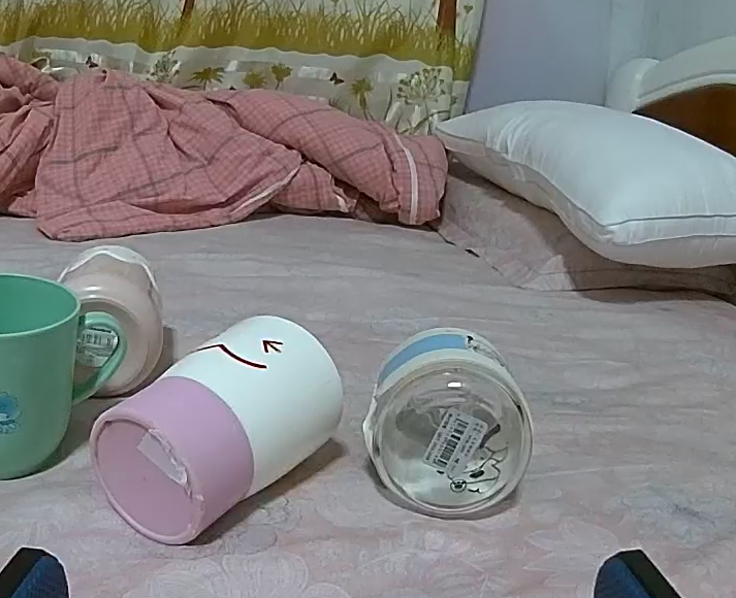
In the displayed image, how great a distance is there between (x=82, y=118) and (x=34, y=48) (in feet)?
1.06

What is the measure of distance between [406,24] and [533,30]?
33.8 cm

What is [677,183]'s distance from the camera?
28.79 inches

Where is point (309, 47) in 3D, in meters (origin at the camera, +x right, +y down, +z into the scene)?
(-0.107, -0.488, 1.158)

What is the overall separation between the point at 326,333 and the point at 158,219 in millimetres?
458

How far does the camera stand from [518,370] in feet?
1.64

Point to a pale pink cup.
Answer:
(117, 312)

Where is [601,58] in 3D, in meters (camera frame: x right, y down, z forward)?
(0.553, -0.580, 1.361)

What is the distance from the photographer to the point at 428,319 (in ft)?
1.97

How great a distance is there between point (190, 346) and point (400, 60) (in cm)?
90.3

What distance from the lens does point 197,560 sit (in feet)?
0.73

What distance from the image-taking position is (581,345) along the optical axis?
0.59m

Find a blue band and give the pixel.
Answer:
(438, 343)

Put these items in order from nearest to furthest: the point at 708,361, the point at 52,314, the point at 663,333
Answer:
the point at 52,314
the point at 708,361
the point at 663,333

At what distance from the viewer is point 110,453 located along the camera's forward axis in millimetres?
235

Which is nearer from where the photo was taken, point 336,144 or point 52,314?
point 52,314

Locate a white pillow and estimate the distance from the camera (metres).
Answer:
(612, 184), 0.722 metres

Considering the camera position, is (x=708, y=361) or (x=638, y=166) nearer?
(x=708, y=361)

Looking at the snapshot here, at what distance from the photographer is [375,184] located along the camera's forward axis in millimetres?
1080

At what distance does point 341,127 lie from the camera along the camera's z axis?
3.572 ft
